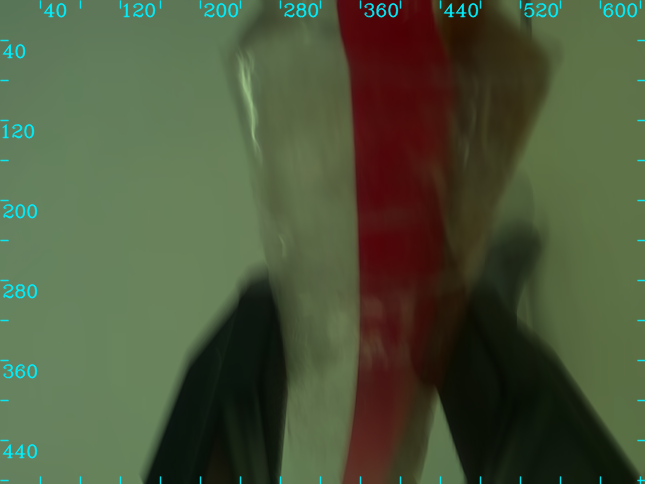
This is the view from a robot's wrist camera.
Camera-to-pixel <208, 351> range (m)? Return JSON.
{"result_m": 0.065}
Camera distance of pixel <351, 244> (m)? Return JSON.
{"result_m": 0.062}
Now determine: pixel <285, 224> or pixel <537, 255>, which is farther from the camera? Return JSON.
{"result": "pixel <537, 255>"}
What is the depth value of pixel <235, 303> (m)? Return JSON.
{"result_m": 0.072}
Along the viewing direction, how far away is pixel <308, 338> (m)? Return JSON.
{"result_m": 0.074}
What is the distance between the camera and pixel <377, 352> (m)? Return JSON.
{"result_m": 0.070}
